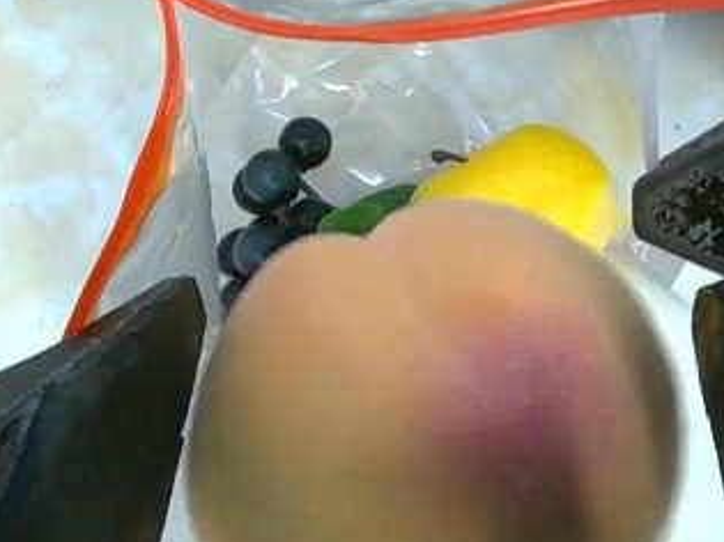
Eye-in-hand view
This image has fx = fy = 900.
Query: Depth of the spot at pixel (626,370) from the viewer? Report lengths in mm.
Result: I'd estimate 128 mm.
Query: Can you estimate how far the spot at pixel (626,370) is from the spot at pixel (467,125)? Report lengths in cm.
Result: It comes to 23.1 cm.
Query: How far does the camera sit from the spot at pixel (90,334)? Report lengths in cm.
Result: Roughly 12.5 cm.
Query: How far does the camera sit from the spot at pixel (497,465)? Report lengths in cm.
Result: About 11.8 cm.
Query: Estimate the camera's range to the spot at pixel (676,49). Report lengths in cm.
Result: That's 38.9 cm.
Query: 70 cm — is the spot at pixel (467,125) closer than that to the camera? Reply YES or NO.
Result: YES
